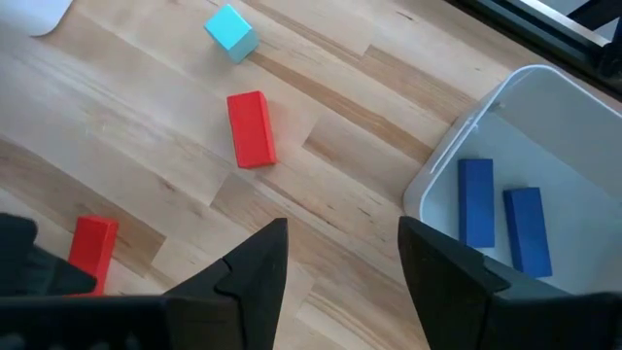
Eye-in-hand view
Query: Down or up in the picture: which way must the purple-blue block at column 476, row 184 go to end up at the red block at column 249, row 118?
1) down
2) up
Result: 2
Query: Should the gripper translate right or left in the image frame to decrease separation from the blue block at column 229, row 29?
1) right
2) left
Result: 2
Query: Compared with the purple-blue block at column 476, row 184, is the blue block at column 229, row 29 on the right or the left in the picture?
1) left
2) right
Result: 1
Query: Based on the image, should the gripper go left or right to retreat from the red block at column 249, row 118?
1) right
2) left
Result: 1
